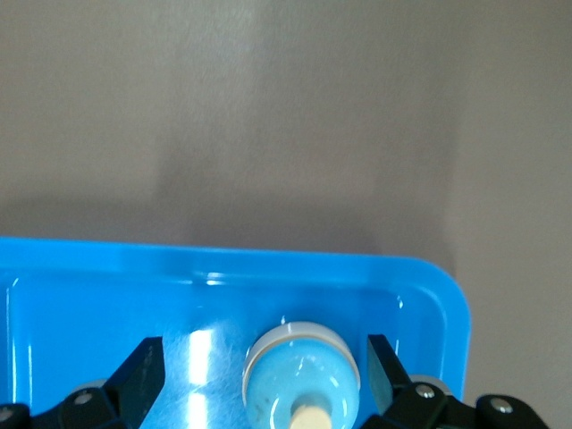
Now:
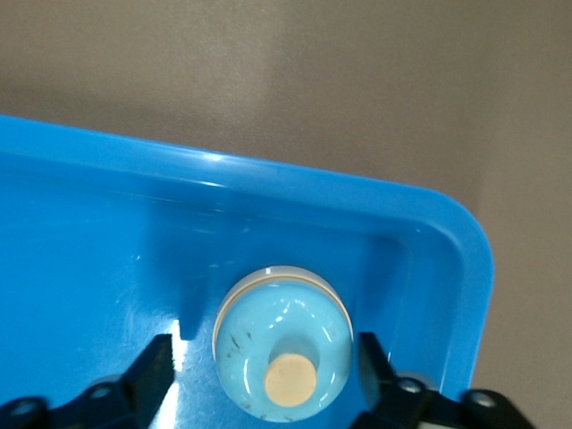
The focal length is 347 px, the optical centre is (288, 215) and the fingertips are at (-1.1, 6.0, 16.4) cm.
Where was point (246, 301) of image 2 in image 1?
[268, 360]
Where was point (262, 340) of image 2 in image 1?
[285, 395]
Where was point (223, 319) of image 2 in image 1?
[251, 375]
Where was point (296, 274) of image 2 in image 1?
[306, 330]
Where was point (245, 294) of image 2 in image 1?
[266, 353]
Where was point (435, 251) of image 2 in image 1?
[421, 302]
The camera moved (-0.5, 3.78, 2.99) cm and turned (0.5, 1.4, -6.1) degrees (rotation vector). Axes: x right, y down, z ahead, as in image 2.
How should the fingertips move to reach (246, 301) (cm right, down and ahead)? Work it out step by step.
Same point in image 1: (268, 360)
Lens distortion: small
Without the rotation = (268, 360) rotated by (-0.5, -1.4, 6.1) degrees = (244, 360)
Shift in y = 360 − 301 = 59 px
Pixels from centre = 360 − 215 = 145 px
Depth = (focal length × move down − pixels from centre × move ahead) ÷ shift = (347 × 3.78 − 145 × 2.99) ÷ 59 = (1311.66 − 433.55) ÷ 59 = 878.11 ÷ 59 = 14.9 cm
Right of the camera = (x − centre x) × depth ÷ focal length = (246 − 288) × 14.9 ÷ 347 = -1.8 cm
Down from the camera = (y − centre y) × depth ÷ focal length = (301 − 215) × 14.9 ÷ 347 = 3.7 cm
From the fingertips = (right, down, depth) − fingertips = (-1.8, 3.7, 14.9) − (-1.1, 6.0, 16.4) = (-0.7, -2.3, -1.5) cm
Between the fingers? no
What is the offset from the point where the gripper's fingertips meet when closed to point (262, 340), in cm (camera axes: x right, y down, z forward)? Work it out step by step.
Same point in image 1: (285, 395)
Lens distortion: small
Without the rotation = (285, 395) rotated by (-0.5, -1.4, 6.1) degrees = (257, 397)
Shift in y = 397 − 340 = 57 px
Pixels from centre = 397 − 215 = 182 px
Depth = (focal length × move down − pixels from centre × move ahead) ÷ shift = (347 × 3.78 − 182 × 2.99) ÷ 57 = (1311.66 − 544.18) ÷ 57 = 767.48 ÷ 57 = 13.5 cm
Right of the camera = (x − centre x) × depth ÷ focal length = (262 − 288) × 13.5 ÷ 347 = -1.0 cm
Down from the camera = (y − centre y) × depth ÷ focal length = (340 − 215) × 13.5 ÷ 347 = 4.9 cm
From the fingertips = (right, down, depth) − fingertips = (-1.0, 4.9, 13.5) − (-1.1, 6.0, 16.4) = (0.1, -1.1, -2.9) cm
Between the fingers? maybe
